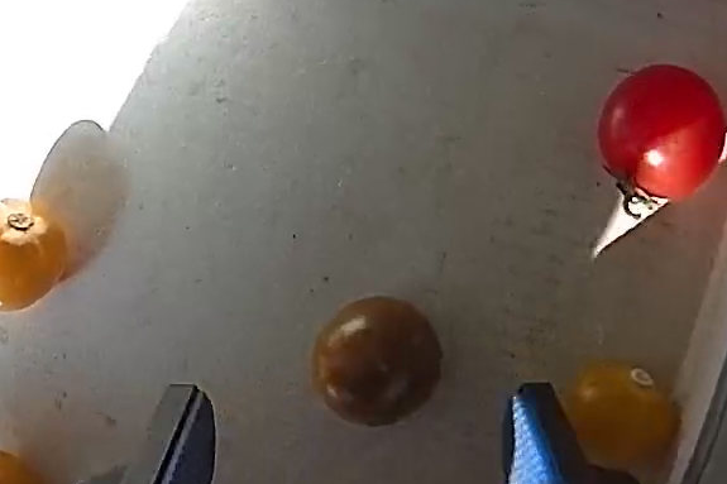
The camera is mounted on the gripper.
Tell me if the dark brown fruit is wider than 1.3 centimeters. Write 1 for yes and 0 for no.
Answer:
1
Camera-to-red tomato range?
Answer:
11.5 centimeters.
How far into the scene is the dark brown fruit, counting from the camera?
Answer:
12.9 centimeters.
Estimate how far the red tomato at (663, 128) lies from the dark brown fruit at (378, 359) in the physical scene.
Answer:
6.0 centimeters.
